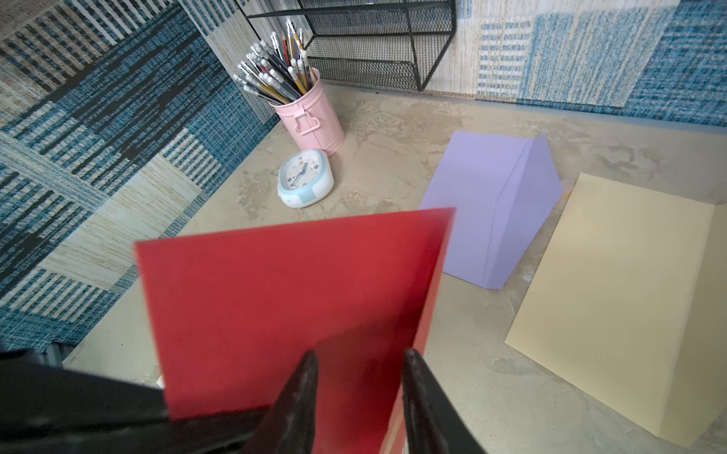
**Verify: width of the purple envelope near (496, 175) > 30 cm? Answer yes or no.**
No.

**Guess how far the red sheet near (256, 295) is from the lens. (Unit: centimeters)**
8.0 cm.

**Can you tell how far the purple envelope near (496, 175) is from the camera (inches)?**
13.9 in.

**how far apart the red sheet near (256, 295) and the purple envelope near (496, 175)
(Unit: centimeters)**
36.2 cm.

